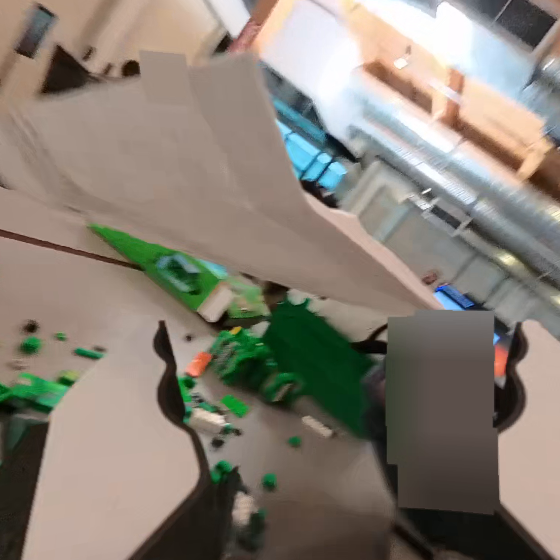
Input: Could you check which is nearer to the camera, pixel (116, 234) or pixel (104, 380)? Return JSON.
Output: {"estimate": "pixel (104, 380)"}
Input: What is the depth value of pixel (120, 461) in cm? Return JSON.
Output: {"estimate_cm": 8}
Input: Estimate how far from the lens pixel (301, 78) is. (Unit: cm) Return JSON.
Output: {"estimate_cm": 515}
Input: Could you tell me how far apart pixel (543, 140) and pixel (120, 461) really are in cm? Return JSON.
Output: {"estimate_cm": 497}
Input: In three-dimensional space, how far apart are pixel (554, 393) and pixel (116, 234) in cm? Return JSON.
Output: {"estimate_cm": 81}
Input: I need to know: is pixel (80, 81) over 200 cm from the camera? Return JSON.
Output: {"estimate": true}
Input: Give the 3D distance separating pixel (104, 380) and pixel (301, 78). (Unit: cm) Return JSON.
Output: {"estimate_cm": 556}
